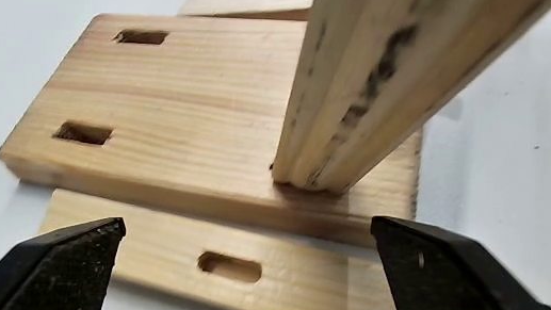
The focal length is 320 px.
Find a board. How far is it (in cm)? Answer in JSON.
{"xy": [321, 294], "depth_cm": 13.2}
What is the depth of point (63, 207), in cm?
17.6
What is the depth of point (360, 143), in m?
0.10
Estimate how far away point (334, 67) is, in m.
0.08
